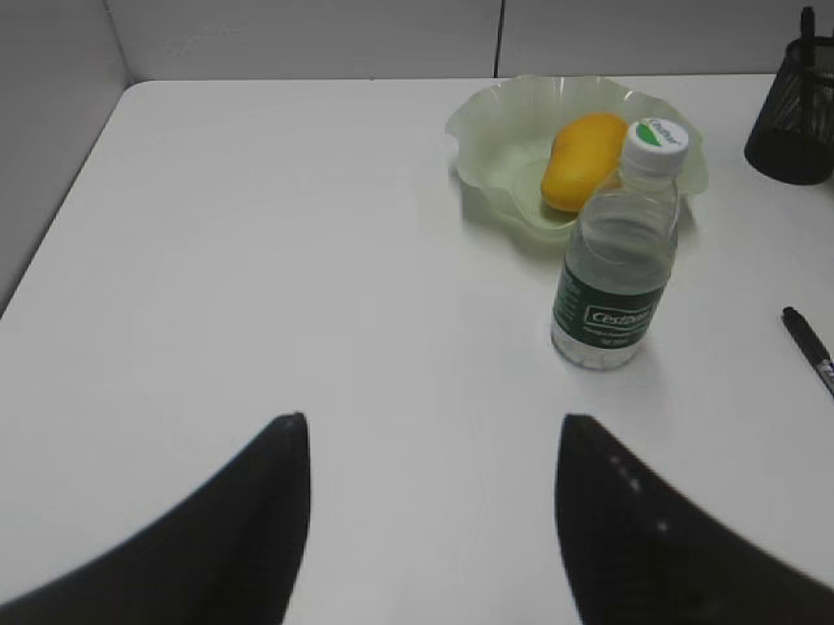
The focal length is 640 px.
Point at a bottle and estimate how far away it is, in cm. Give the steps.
Location: (623, 237)
Edges: (573, 230), (674, 255)
Apparent size = sqrt((674 - 573)^2 + (255 - 230)^2) = 104 px
True size ≈ 5.8 cm
Distance from the camera = focal length * true size / apparent size = 640 * 5.8 / 104 = 35.7 cm
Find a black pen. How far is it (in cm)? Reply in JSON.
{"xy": [795, 322], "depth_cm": 45.6}
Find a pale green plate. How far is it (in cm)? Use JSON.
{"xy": [504, 129], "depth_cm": 59.3}
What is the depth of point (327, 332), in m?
0.453
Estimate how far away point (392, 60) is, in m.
0.690
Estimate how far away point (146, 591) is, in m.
0.066
